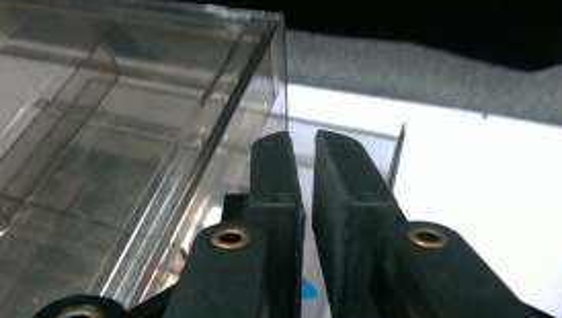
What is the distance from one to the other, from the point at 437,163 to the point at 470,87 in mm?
1098

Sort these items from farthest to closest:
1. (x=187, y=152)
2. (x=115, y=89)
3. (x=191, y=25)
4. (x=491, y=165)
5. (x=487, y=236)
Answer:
(x=491, y=165) → (x=487, y=236) → (x=115, y=89) → (x=191, y=25) → (x=187, y=152)

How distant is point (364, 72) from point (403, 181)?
1.116 meters

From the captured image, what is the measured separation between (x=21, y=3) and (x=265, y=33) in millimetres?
99

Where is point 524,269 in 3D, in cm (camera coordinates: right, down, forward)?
(11.0, 5.0, 19.9)

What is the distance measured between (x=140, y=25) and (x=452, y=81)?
1222mm

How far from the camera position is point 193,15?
0.499ft

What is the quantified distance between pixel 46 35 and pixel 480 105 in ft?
3.878

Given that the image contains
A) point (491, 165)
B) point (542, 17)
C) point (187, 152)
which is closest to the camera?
point (187, 152)

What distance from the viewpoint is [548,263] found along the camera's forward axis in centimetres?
20.0

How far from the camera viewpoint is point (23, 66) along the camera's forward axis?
195 mm

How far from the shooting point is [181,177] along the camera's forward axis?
0.367 feet

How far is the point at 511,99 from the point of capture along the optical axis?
1.191 meters

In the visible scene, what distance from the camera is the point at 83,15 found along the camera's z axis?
16.4cm

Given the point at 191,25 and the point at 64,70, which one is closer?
the point at 191,25

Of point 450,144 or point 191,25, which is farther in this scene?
point 450,144

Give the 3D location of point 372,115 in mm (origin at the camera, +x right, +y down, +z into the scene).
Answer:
(53, -25, 265)

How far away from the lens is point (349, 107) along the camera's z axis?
269 millimetres

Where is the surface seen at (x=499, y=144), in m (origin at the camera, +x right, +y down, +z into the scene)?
(0.118, -0.008, 0.244)

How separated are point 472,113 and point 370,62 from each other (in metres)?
1.113

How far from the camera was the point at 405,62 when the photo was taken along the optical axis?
1319 millimetres

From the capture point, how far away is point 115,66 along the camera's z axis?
179mm

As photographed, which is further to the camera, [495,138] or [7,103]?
[495,138]
